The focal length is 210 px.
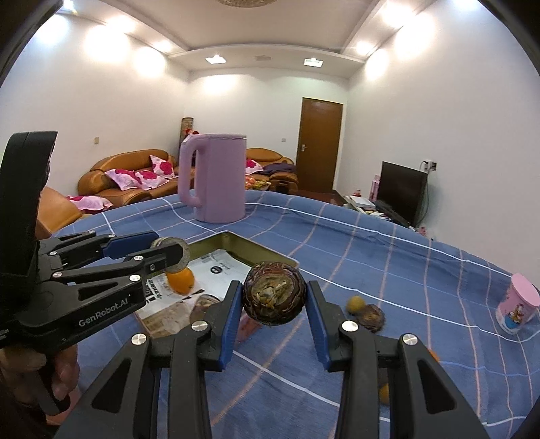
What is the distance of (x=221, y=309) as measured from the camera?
0.293 feet

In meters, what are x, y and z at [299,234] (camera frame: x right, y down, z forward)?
(0.059, 0.004, 0.452)

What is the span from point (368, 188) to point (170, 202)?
271.5 cm

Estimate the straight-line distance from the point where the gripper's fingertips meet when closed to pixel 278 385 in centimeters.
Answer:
10.4

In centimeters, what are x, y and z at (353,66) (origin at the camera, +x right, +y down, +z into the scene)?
(150.9, -309.5, 272.5)

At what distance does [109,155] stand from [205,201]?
9.277 feet

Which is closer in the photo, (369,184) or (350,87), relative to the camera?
(369,184)

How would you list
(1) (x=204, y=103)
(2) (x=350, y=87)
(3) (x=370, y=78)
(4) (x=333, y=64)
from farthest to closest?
(1) (x=204, y=103), (2) (x=350, y=87), (4) (x=333, y=64), (3) (x=370, y=78)

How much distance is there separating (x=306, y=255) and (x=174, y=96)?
454.3cm

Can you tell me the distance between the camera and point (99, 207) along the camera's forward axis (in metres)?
1.09

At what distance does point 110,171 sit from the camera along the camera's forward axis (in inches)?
68.60

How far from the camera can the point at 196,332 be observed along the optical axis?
0.07 m

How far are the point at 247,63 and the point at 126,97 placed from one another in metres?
2.56

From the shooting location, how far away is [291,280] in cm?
11.0

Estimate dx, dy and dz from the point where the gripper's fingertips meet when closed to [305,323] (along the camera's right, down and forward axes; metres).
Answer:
(0.038, 0.072, 0.098)

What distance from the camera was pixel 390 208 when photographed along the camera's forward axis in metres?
1.71

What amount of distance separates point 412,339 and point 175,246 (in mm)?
170

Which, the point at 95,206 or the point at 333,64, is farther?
the point at 333,64

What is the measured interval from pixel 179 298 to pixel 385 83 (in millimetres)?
3027

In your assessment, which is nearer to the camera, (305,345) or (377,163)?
(305,345)

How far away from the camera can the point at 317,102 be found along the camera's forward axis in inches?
144.03

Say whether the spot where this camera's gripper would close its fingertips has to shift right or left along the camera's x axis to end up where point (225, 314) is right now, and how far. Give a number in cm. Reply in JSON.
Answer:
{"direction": "left", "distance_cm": 2.2}

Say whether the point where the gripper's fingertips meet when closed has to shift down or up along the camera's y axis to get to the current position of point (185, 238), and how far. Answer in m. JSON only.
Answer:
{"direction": "up", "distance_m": 0.025}

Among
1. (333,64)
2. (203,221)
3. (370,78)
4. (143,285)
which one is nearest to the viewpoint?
(143,285)

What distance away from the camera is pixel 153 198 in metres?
2.00

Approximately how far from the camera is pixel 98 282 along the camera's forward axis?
82mm

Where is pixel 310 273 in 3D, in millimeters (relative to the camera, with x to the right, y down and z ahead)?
(61, 65, 327)
